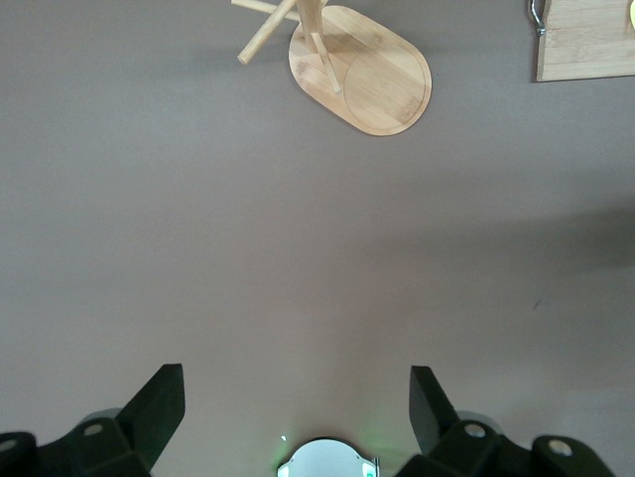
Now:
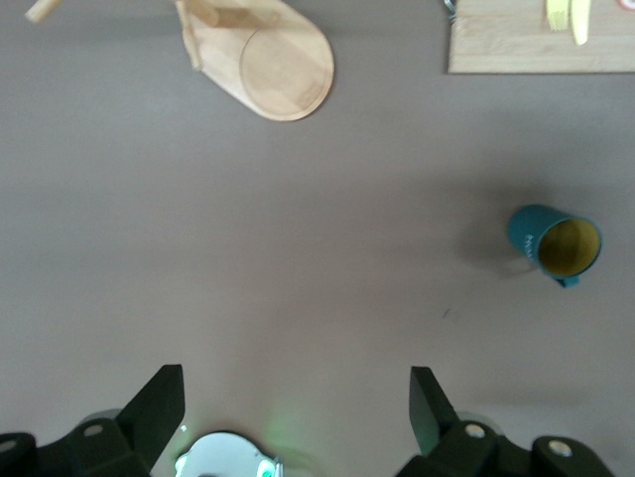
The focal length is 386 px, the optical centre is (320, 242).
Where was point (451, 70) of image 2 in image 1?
[541, 78]
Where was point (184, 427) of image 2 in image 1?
[283, 436]
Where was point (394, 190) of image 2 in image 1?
[487, 193]
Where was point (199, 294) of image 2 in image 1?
[301, 305]
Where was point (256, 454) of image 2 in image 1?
[357, 458]
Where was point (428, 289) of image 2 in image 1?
[520, 284]
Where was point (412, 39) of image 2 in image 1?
[502, 53]
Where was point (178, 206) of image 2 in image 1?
[281, 222]
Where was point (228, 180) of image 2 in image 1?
[330, 194]
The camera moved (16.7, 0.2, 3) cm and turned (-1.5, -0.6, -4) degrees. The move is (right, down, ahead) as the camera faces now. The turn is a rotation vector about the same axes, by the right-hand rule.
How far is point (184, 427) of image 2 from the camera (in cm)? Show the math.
In image 1: (283, 436)
Lens distortion: small
With the camera's turn undone = (283, 436) rotated by (1.5, 0.6, 4) degrees = (275, 420)
Shift in x = 275 - 184 = 91 px
Pixels from centre = 275 - 320 = -45 px
Depth = (focal length × move right - pixels from centre × move ahead) / shift = (386 × 16.7 - (-45) × 3) / 91 = (6446.2 - (-135)) / 91 = 6581.2 / 91 = 72.3 cm
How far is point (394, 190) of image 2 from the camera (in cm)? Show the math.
In image 1: (487, 193)
Lens distortion: small
With the camera's turn undone = (487, 193) rotated by (1.5, 0.6, 4) degrees = (496, 194)
Shift in x = 496 - 394 = 102 px
Pixels from centre = 496 - 320 = 176 px
Depth = (focal length × move right - pixels from centre × move ahead) / shift = (386 × 16.7 - 176 × 3) / 102 = (6446.2 - 528) / 102 = 5918.2 / 102 = 58.0 cm
